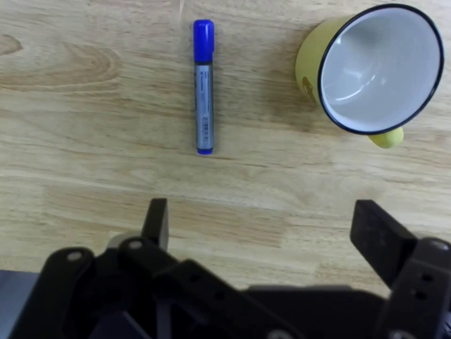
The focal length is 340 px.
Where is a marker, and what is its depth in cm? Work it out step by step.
Position in the image: (204, 97)
Edge pixels: (203, 19), (203, 154)
Span in the image = 154 − 19 = 135 px
Actual span ≈ 12.7 cm
Depth = focal length × actual span / span in the image = 340 × 12.7 / 135 = 32.0 cm
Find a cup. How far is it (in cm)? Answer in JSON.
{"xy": [378, 70], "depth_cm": 32.7}
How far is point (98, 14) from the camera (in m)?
0.321
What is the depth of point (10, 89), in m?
0.345
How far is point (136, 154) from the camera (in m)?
0.372
